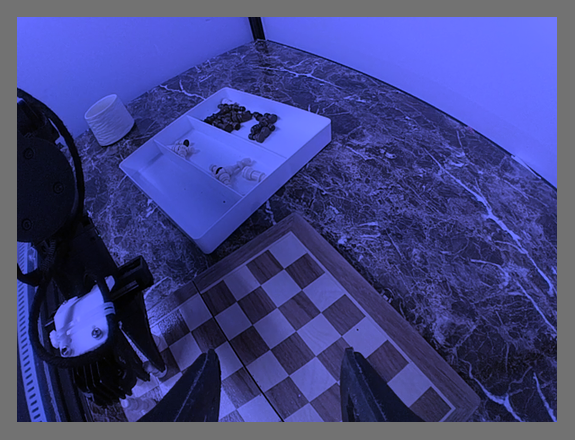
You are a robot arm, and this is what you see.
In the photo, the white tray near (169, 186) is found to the left of the gripper.
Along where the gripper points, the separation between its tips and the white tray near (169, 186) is 358 mm.
